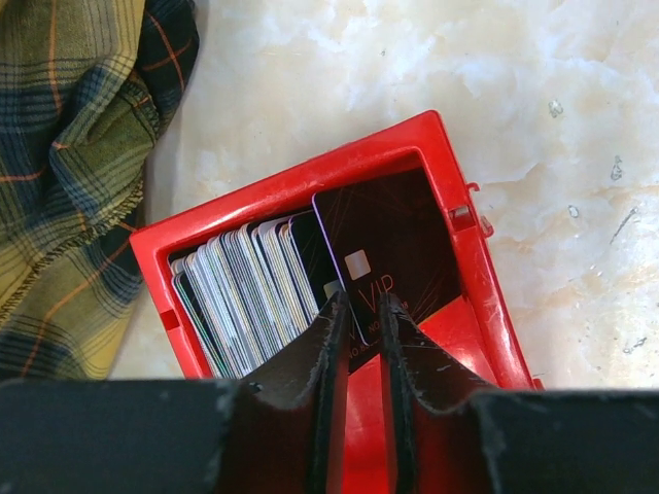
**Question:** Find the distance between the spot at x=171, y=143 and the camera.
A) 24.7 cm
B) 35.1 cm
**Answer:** A) 24.7 cm

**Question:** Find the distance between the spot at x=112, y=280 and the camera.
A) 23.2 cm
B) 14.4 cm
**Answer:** A) 23.2 cm

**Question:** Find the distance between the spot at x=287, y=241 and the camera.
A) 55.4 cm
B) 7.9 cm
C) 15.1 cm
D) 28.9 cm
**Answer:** C) 15.1 cm

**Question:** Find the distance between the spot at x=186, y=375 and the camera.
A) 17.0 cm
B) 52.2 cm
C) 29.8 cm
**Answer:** A) 17.0 cm

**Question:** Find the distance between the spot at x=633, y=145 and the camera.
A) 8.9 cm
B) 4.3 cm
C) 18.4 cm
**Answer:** C) 18.4 cm

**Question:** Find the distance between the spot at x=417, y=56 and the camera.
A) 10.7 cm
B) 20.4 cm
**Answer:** B) 20.4 cm

